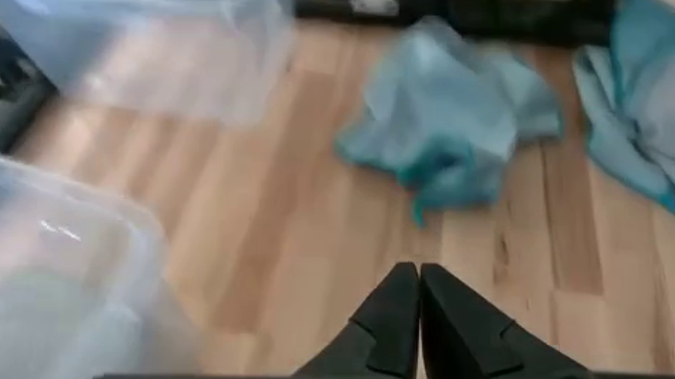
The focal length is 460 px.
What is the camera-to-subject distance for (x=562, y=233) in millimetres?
379

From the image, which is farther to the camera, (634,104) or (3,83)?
(3,83)

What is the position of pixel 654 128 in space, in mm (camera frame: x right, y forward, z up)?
(293, 400, 57)

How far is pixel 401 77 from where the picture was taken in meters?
0.42

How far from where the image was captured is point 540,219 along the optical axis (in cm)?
38.8

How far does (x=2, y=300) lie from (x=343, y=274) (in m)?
0.23

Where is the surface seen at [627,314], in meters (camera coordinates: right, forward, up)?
(0.226, 0.334, -0.097)

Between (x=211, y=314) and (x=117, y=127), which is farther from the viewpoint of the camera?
(x=117, y=127)

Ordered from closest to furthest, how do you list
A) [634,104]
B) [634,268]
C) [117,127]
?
[634,268] < [634,104] < [117,127]

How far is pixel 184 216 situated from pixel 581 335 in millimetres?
340

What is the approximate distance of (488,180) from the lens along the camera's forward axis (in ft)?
1.27

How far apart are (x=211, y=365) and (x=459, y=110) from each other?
11.23 inches

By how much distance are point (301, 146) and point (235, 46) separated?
110mm

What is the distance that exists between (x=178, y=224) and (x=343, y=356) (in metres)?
0.37

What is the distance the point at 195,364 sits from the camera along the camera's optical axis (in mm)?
338

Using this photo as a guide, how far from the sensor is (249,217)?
408mm

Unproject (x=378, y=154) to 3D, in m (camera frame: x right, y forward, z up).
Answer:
(0.038, 0.420, 0.032)

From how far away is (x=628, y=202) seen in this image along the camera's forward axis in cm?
39.2

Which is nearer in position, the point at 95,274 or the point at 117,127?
the point at 95,274

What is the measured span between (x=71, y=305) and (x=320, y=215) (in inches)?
7.55

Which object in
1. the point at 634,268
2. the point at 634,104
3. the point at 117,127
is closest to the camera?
the point at 634,268

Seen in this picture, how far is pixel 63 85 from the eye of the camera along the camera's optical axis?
1.611ft

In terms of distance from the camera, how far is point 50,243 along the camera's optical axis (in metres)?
0.40
